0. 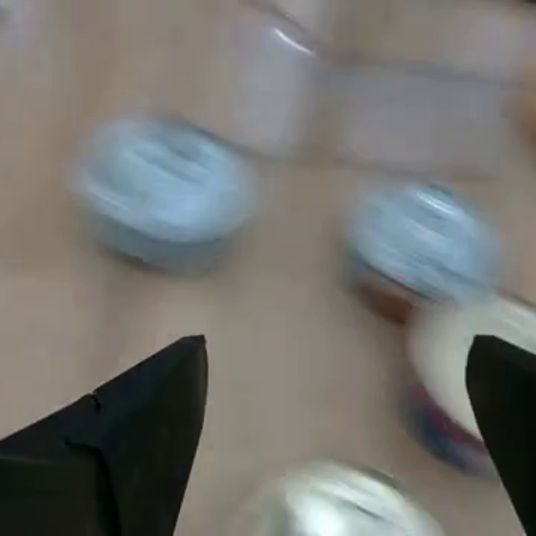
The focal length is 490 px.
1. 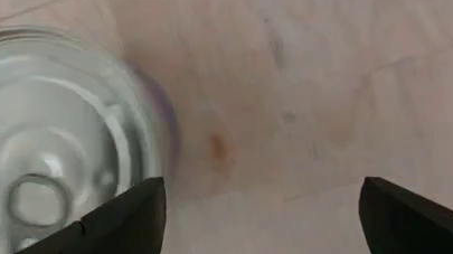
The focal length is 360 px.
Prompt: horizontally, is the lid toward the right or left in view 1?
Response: left

